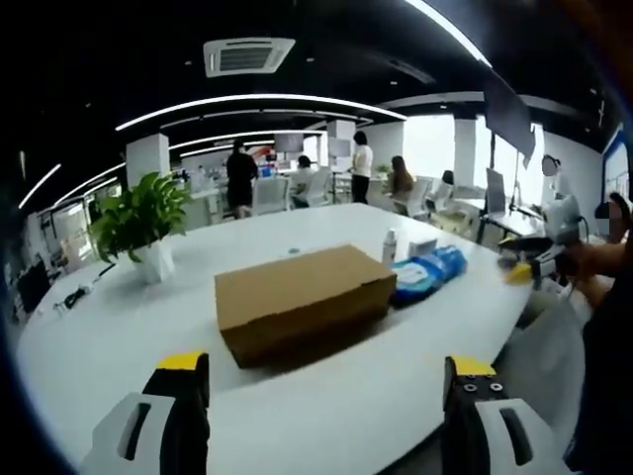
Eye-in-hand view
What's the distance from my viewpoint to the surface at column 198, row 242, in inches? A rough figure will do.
Its depth is about 30 in.
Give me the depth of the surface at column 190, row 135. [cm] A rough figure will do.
Maybe 448 cm.
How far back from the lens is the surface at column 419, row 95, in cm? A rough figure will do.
Around 291 cm.
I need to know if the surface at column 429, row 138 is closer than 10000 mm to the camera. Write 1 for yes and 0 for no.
1
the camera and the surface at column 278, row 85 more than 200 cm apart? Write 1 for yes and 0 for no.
1
